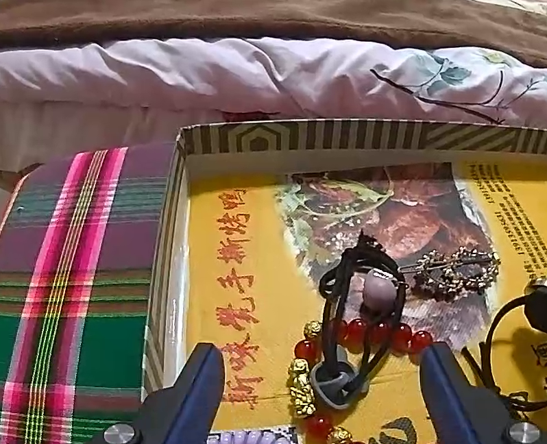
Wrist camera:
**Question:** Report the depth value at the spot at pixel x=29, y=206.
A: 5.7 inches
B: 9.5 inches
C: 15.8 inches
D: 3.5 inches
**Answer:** B

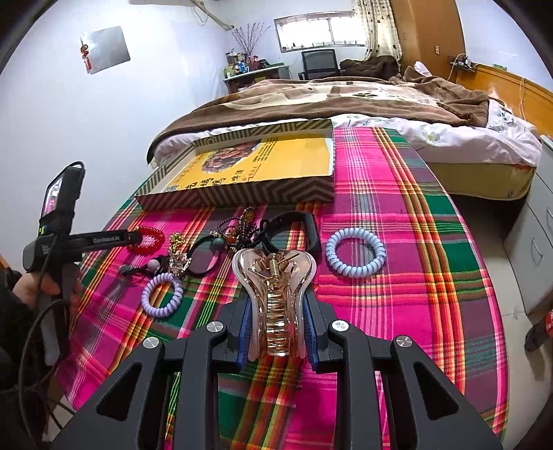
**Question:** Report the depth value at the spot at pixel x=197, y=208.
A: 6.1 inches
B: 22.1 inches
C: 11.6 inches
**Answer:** C

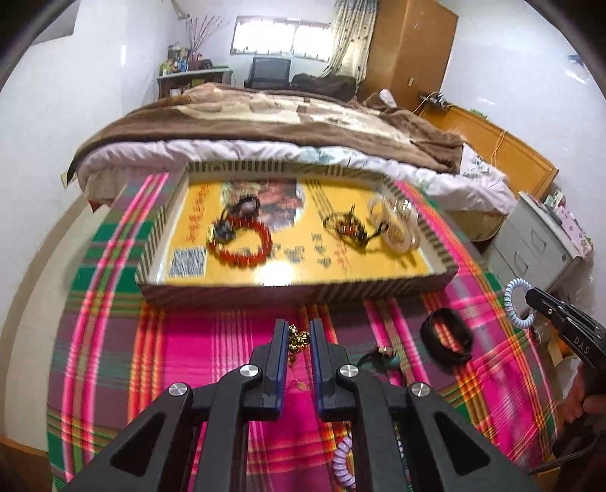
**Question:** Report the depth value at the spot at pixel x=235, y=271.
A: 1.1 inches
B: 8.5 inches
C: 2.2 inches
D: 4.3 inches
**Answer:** B

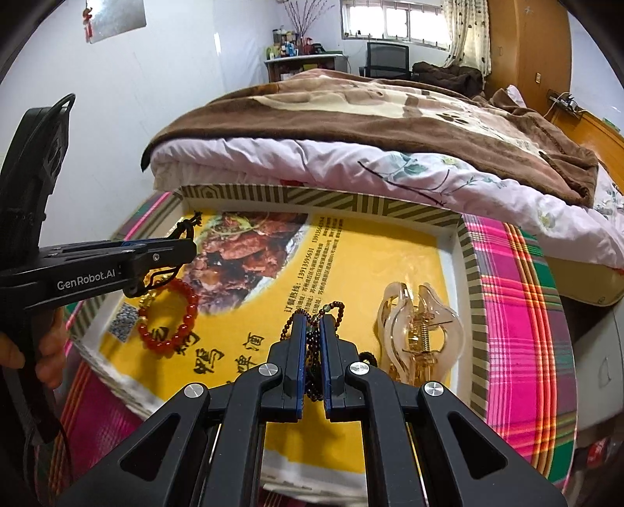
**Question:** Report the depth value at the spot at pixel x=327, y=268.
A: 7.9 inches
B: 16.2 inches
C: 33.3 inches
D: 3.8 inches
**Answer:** A

